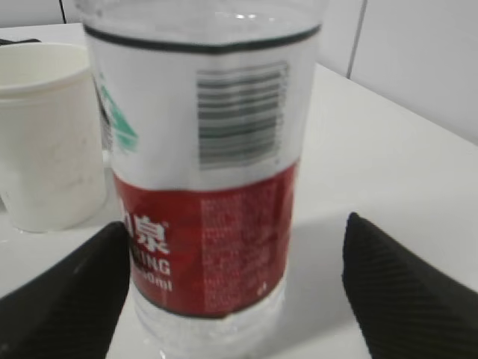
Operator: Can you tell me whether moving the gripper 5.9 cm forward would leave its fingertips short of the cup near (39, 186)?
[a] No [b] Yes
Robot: b
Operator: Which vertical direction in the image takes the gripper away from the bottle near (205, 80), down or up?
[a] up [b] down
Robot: b
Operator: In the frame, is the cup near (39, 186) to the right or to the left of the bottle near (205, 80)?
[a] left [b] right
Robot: a
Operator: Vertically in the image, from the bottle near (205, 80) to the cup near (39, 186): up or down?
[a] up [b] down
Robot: b
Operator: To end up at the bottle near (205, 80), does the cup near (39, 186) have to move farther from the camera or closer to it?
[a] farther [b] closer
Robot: b
